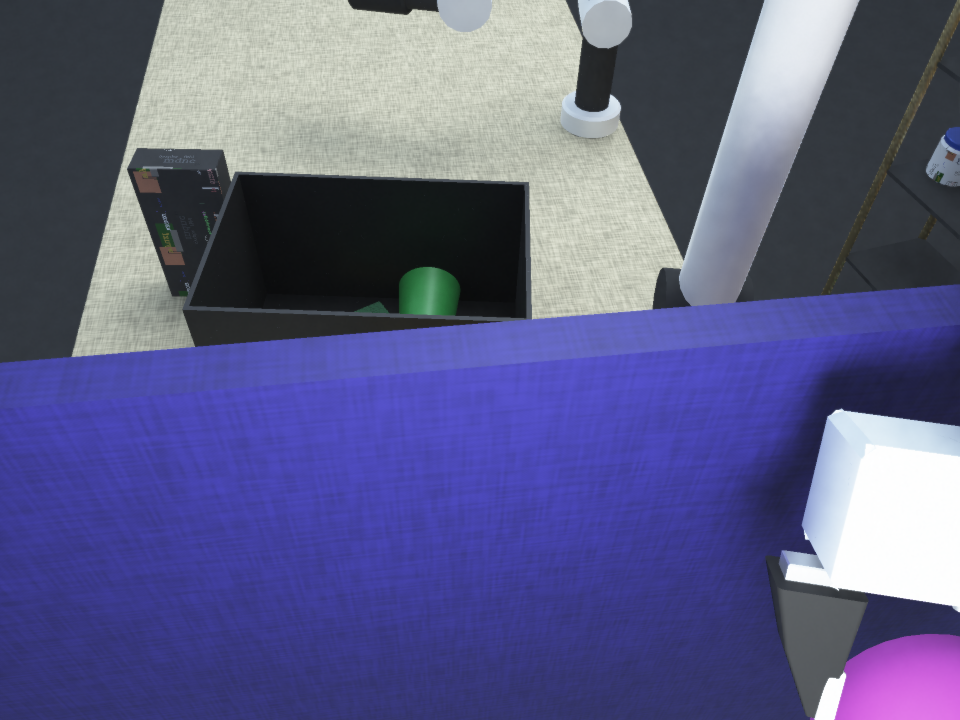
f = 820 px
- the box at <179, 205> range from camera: 33.5 inches
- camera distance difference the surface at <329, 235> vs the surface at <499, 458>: 22.5 inches
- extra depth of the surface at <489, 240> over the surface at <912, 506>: 25.4 inches
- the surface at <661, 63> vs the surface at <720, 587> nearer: The surface at <720, 587>
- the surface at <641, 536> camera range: 14.9 inches
